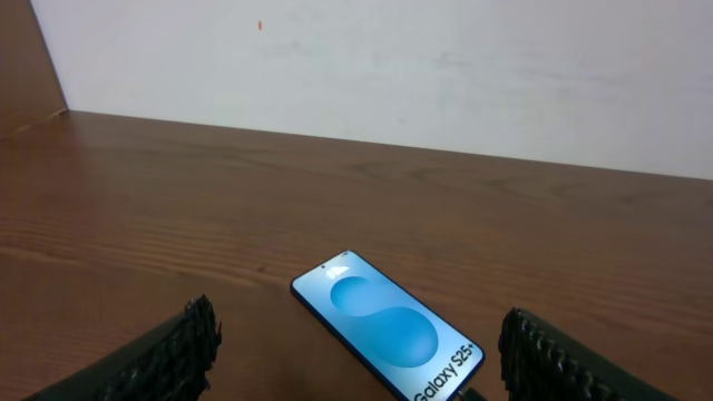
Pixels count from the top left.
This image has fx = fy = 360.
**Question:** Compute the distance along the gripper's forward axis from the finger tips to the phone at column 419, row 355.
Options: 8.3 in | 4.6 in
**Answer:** 4.6 in

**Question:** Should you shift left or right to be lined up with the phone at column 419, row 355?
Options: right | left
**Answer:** right

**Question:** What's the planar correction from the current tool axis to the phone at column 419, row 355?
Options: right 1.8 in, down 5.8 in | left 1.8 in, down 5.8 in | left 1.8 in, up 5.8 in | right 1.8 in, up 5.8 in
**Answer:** right 1.8 in, down 5.8 in

